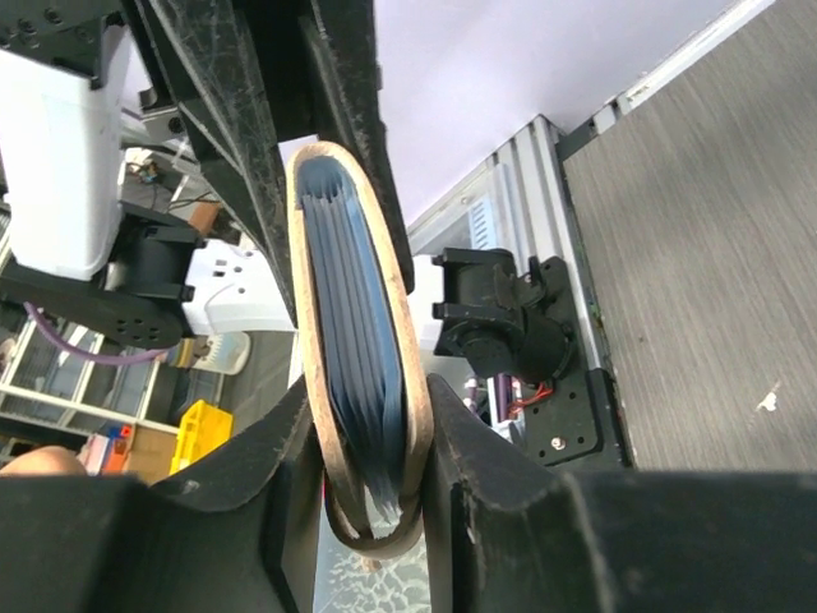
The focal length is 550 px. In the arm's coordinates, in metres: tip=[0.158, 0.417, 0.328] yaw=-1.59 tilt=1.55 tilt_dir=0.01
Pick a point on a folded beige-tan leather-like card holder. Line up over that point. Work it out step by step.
Folded beige-tan leather-like card holder: pixel (359, 319)
Going straight down, the gripper lands at: (812, 562)
Gap right in the image ≈ 0.035 m (measured parallel to the ground, though from here the point appears left of the landing spot)
Gap up in the image ≈ -0.014 m (measured parallel to the ground, though from here the point appears above the landing spot)
Image right, in the arm's axes = (cos(yaw), sin(yaw)) = (cos(-1.59), sin(-1.59)) = (-0.019, -1.000)
Image up, in the arm's axes = (-sin(yaw), cos(yaw)) = (1.000, -0.019)
Move = gap right · image right + gap up · image up = 0.035 · (-0.019, -1.000) + (-0.014) · (1.000, -0.019) = (-0.015, -0.035) m
New position = tip + move = (0.158, 0.417) + (-0.015, -0.035) = (0.143, 0.382) m
Distance to move = √((-0.015)² + (-0.035)²) = 0.038 m
Lined up to begin with (within 0.02 m)? 0.038 ≥ 0.02, so no
